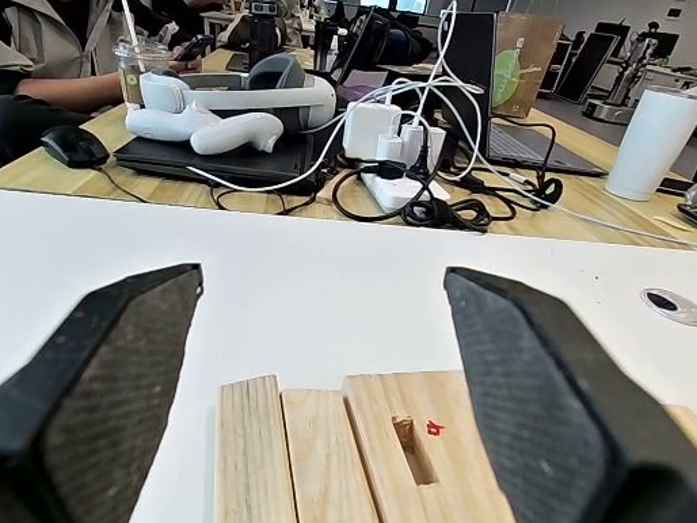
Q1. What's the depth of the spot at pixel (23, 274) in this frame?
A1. ~30.9 cm.

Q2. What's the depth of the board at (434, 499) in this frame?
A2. ~19.0 cm.

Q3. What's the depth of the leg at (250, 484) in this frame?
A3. ~18.4 cm.

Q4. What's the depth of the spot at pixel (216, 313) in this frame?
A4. ~30.8 cm.

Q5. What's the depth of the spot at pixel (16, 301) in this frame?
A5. ~28.3 cm.

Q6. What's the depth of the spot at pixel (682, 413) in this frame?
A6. ~26.8 cm.

